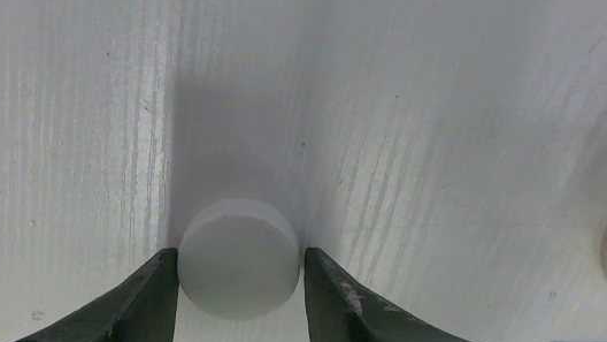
### Would the round white cap make it through a 8.7 cm-wide passage?
Yes.

### From the camera, how far is the round white cap (cm)? Tell me briefly.
The depth is 13.7 cm.

